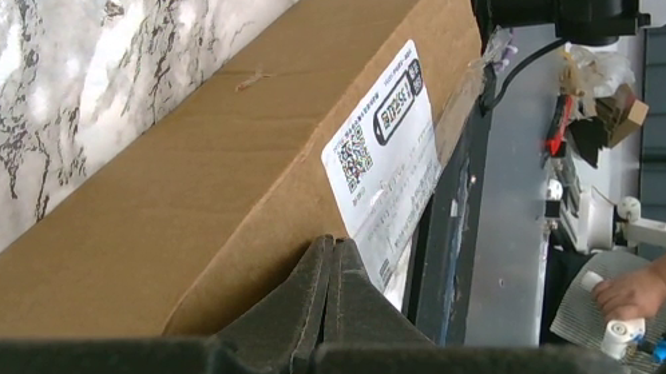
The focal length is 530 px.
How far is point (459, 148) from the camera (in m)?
0.48
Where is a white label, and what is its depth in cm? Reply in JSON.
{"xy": [380, 160], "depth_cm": 17.8}
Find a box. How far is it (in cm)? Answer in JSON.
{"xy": [623, 114], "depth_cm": 185.5}
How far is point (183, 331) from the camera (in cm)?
10.4
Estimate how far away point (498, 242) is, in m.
0.62
